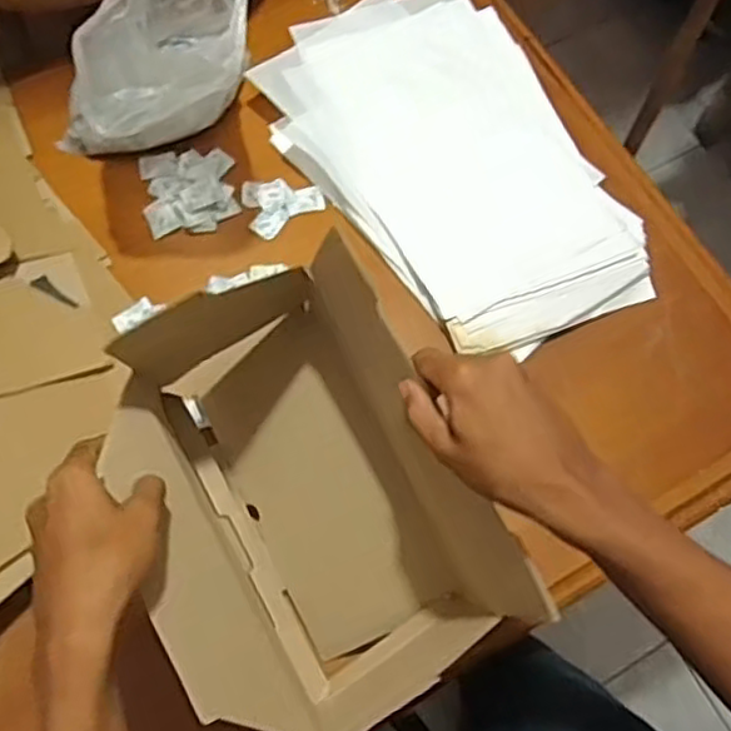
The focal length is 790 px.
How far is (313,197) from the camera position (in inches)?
32.83

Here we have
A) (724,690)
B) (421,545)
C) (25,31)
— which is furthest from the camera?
(25,31)

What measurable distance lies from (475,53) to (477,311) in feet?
1.073

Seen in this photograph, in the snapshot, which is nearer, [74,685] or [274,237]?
[74,685]

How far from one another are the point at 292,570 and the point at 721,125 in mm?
1488

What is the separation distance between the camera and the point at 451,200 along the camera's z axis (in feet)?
2.729

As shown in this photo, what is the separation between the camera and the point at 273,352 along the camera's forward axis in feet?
2.230

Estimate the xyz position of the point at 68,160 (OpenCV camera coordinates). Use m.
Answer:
(-0.316, -0.218, 0.829)

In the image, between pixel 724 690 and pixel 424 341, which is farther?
pixel 424 341

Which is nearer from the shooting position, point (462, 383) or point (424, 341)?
point (462, 383)

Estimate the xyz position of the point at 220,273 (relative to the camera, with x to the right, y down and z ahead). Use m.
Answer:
(-0.148, -0.095, 0.803)

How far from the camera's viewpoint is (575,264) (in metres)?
0.815

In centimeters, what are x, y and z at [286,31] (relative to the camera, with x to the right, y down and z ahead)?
(-9.0, -37.6, 87.7)

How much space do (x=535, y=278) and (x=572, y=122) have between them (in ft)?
0.676

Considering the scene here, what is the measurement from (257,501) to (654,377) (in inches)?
15.91

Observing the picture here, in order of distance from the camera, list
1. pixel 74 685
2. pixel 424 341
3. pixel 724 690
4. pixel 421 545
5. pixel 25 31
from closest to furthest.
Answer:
pixel 74 685 < pixel 724 690 < pixel 421 545 < pixel 424 341 < pixel 25 31

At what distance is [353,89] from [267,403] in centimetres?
37.4

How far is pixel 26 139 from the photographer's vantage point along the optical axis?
83.1cm

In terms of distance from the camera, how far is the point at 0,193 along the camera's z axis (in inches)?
31.13

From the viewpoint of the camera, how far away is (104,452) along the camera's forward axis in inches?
19.29

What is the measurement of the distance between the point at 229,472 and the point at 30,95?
0.483 metres

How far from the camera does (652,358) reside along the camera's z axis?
0.795 meters

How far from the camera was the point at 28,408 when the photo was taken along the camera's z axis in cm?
69.6
